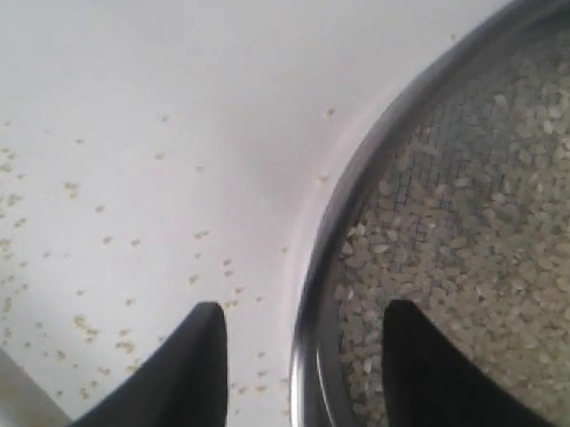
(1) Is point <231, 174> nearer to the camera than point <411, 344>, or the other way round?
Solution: Point <411, 344>
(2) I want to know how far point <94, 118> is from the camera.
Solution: About 16.8 cm
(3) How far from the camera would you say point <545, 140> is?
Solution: About 16.4 cm
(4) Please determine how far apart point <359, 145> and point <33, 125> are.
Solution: About 9.5 cm
